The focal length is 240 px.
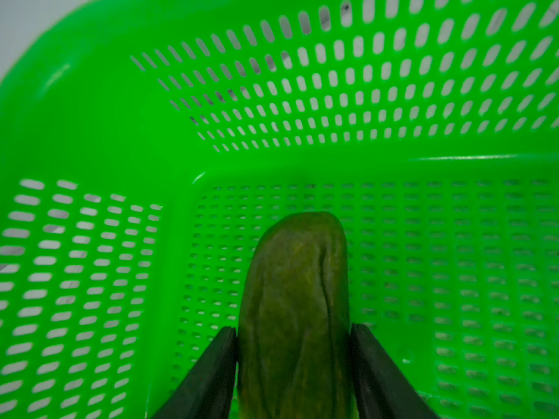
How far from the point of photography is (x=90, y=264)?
0.451 feet

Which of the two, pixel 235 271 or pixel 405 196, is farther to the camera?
pixel 235 271

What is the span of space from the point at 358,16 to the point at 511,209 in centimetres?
11.6

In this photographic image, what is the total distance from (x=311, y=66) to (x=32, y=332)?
17.1 centimetres

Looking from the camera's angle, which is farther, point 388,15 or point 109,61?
point 109,61

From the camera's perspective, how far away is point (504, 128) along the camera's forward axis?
10.5 centimetres

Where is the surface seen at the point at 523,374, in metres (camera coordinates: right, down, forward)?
(0.109, 0.069, 0.101)

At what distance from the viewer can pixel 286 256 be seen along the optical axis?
0.086 meters

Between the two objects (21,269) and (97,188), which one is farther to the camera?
(97,188)

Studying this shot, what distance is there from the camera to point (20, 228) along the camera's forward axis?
0.114 meters

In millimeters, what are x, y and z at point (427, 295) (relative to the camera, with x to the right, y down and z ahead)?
(77, 42, 119)

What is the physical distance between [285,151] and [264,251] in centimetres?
7.7

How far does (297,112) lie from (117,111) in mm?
94

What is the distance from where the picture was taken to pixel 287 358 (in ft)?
0.259

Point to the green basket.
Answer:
(287, 91)

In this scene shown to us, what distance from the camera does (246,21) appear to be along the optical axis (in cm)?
8.7

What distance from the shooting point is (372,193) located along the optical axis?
0.448 feet

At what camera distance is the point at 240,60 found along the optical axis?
103mm
